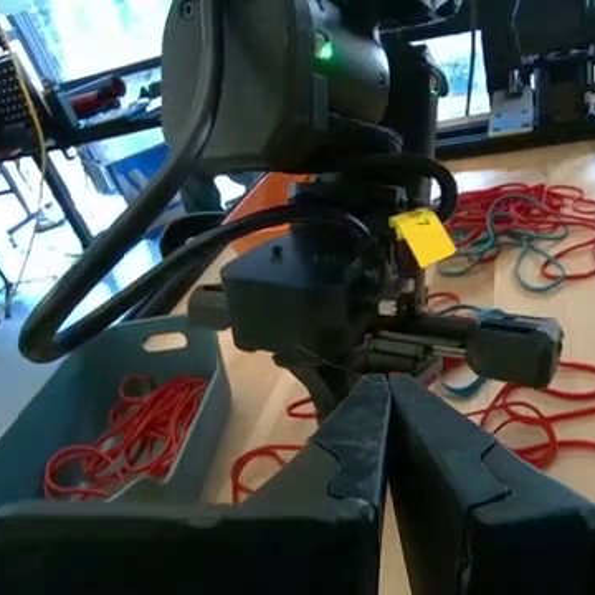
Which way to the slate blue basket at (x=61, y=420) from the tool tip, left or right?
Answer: Left!
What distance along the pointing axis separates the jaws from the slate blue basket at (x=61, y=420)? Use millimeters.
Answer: Around 193 mm to go.
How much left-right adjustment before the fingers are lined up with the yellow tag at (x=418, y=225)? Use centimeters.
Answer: Around 2.1 cm to the right.
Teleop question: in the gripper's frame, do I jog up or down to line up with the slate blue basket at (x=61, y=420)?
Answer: It's down.
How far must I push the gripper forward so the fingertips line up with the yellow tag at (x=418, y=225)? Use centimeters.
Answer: Around 11.8 cm forward.
